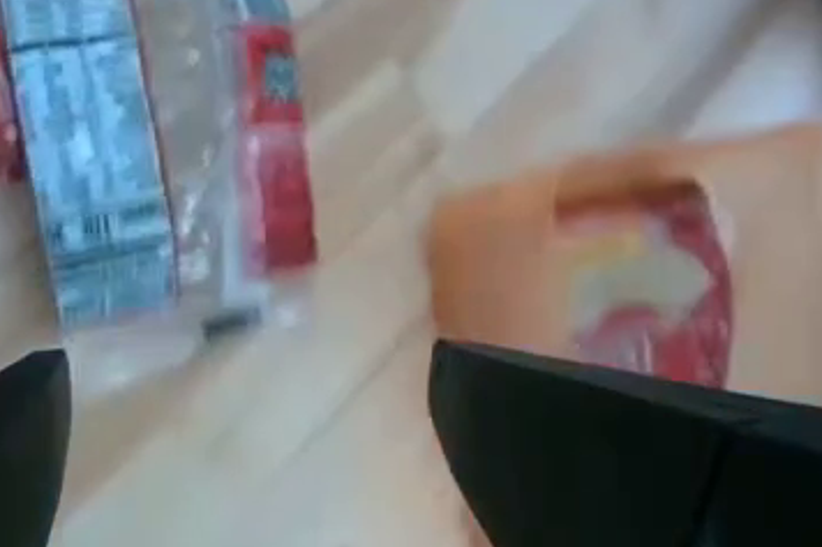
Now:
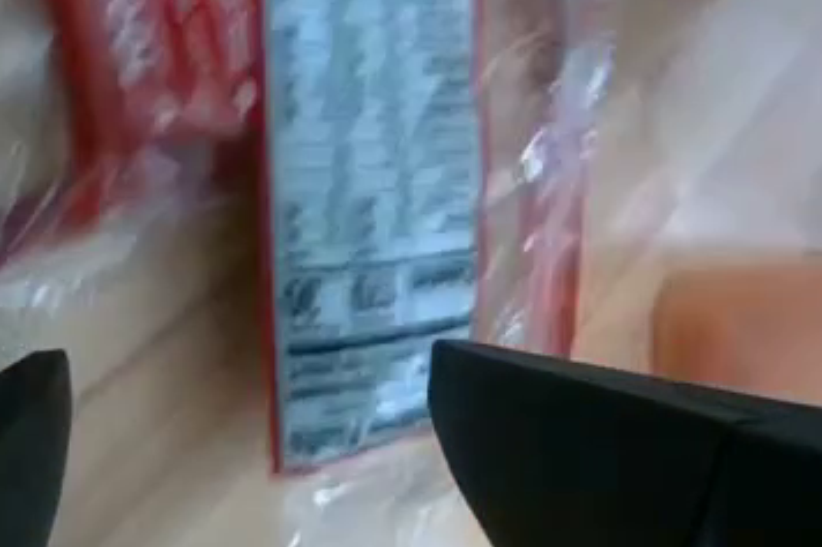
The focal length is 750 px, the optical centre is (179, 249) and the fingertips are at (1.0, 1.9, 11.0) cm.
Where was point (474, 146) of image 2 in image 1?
[152, 138]
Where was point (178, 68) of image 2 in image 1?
out of view
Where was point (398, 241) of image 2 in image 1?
[107, 196]
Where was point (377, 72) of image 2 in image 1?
[81, 110]
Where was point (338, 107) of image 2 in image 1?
[59, 132]
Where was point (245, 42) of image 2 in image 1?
[3, 106]
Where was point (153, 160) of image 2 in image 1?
out of view
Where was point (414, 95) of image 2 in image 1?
[108, 117]
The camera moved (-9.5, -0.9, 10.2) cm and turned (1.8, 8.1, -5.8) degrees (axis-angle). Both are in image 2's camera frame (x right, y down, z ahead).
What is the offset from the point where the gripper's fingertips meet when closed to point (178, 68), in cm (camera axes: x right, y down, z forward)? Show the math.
Same point in image 1: out of view, so can't triangulate
Depth ~ 12.7 cm
Right of the camera = (x - centre x) * depth / focal length = (178 - 179) * 12.7 / 750 = 0.0 cm
Down from the camera = (y - centre y) * depth / focal length = (68 - 249) * 12.7 / 750 = -3.1 cm
From the fingertips = (right, down, depth) - fingertips = (0.0, -3.1, 12.7) - (1.0, 1.9, 11.0) = (-1.0, -5.0, 1.7) cm
Between the fingers? no
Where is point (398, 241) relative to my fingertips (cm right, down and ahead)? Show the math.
Same point in image 1: (107, 196)
Lens distortion: small
With the camera's turn undone = (107, 196) rotated by (-1.8, -8.1, 5.8) degrees = (3, 206)
Disparity in x = 3 - 398 = -395 px
Pixels from centre = 3 - 179 = -176 px
Depth = (focal length * move right - pixels from centre * move ahead) / disparity = (750 * (-9.5) - (-176) * 10.2) / (-395) = (-7125 - (-1795.2)) / (-395) = -5329.8 / (-395) = 13.5 cm
Right of the camera = (x - centre x) * depth / focal length = (398 - 179) * 13.5 / 750 = 3.9 cm
Down from the camera = (y - centre y) * depth / focal length = (241 - 249) * 13.5 / 750 = -0.1 cm
From the fingertips = (right, down, depth) - fingertips = (3.9, -0.1, 13.5) - (1.0, 1.9, 11.0) = (2.9, -2.0, 2.5) cm
Between the fingers? no
